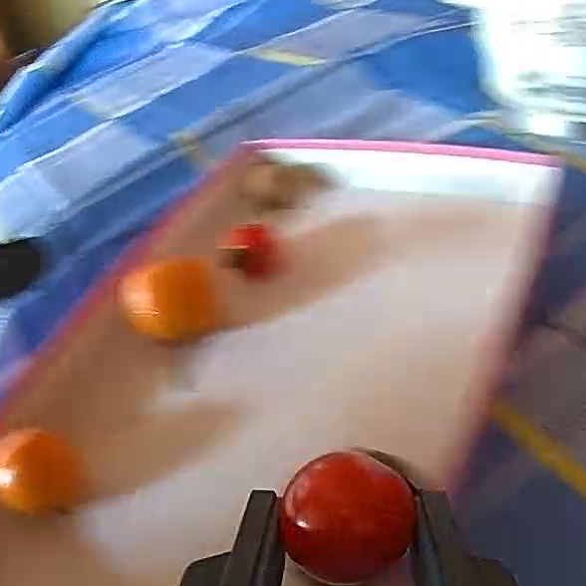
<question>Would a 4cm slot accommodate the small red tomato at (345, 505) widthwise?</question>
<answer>Yep</answer>
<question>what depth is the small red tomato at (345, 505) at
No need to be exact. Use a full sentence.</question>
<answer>The camera's distance to the small red tomato at (345, 505) comes out to 11cm.</answer>
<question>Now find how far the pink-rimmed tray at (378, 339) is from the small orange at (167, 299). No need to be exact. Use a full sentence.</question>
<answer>Taking depth into account, the small orange at (167, 299) and the pink-rimmed tray at (378, 339) are 9cm apart.</answer>
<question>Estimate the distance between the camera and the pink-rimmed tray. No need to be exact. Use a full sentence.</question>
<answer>The distance from the camera to the pink-rimmed tray is 26cm.</answer>
